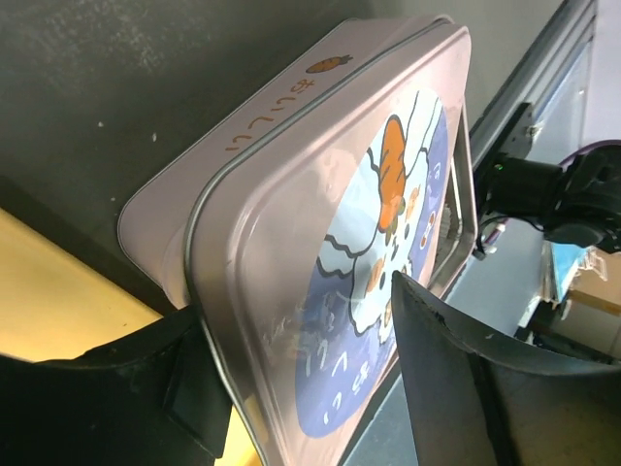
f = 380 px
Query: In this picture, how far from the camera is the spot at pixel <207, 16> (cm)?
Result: 15.2 cm.
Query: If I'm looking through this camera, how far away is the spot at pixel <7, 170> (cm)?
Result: 12.3 cm.
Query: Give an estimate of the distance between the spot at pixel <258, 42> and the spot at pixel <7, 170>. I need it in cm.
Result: 11.2 cm.
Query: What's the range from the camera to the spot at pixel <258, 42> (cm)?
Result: 17.2 cm.
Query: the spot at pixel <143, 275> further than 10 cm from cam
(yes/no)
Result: Yes.
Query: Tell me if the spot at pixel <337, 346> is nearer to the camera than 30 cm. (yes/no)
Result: Yes.
